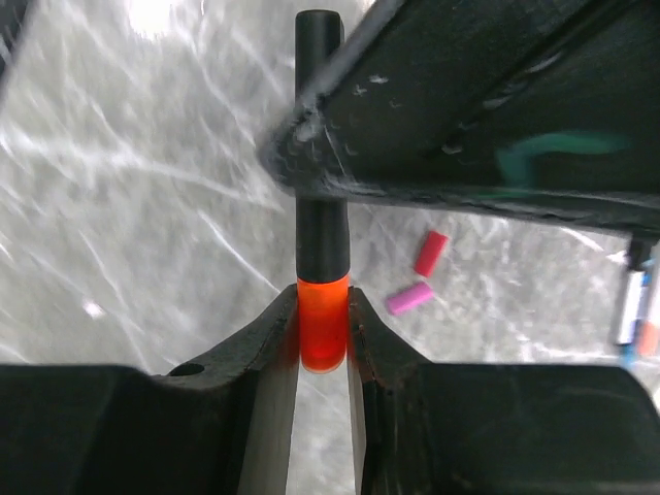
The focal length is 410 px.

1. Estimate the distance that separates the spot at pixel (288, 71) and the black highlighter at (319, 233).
Best guess: 14.1 cm.
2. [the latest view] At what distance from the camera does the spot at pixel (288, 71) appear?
The spot at pixel (288, 71) sits about 22.3 cm away.
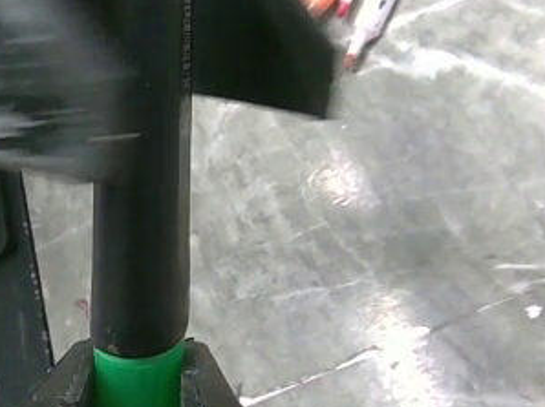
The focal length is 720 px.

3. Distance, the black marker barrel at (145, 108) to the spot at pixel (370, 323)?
Just about 23.7 cm.
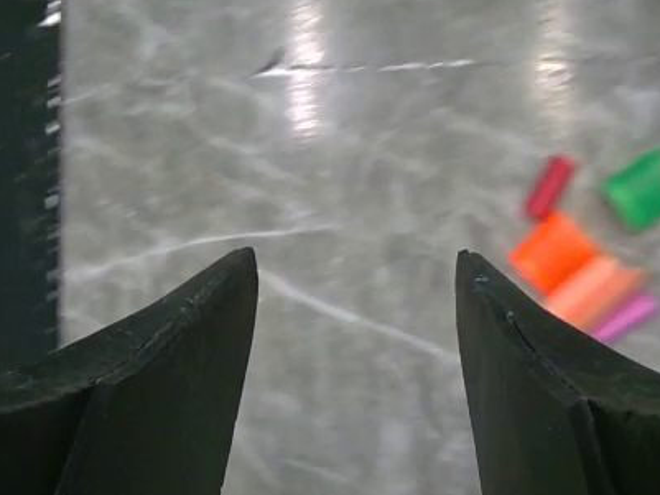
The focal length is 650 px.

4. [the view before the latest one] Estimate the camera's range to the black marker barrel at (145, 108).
I'd estimate 10.7 cm.
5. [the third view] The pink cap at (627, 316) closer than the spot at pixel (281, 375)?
yes
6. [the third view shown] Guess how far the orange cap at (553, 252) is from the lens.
That's 28.1 cm.
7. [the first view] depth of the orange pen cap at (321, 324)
About 10.5 cm.
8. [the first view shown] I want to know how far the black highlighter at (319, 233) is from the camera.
The camera is 11.9 cm from the black highlighter at (319, 233).
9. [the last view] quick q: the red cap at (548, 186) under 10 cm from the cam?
no
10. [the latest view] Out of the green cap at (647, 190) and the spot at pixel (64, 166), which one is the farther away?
The spot at pixel (64, 166) is more distant.
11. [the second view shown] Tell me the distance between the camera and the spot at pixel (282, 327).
34.5 cm from the camera.
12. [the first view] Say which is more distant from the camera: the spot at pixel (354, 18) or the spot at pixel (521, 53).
Looks like the spot at pixel (354, 18).
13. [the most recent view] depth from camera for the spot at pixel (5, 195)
Somewhere near 35.2 cm.
